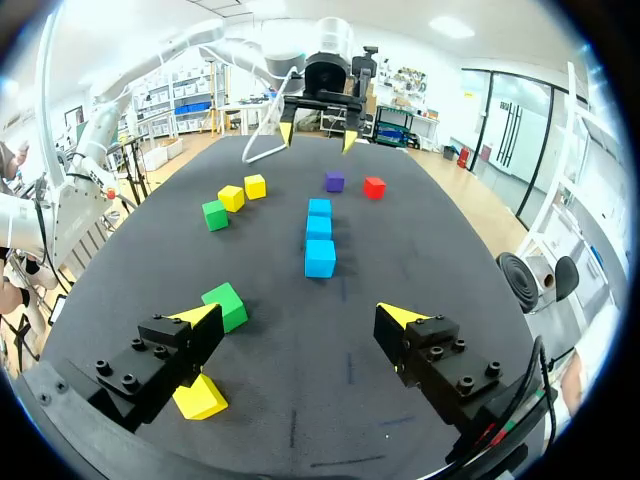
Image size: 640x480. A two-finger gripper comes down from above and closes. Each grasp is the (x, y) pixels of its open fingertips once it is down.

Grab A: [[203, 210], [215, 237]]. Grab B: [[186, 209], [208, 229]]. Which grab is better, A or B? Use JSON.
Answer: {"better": "A", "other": "slips"}

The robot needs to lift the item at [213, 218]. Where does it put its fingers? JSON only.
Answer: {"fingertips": [[200, 225], [232, 214]]}

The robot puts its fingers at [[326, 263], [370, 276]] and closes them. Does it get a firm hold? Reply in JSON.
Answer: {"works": false, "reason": "finger_hits_object"}

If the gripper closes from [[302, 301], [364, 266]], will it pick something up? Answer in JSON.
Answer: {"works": false, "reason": "slips"}

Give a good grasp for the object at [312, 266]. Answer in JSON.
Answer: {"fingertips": [[297, 262], [341, 264]]}

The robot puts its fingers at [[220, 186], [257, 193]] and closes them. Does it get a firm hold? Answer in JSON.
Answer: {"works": false, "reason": "finger_hits_object"}

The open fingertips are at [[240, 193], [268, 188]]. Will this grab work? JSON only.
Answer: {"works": true}

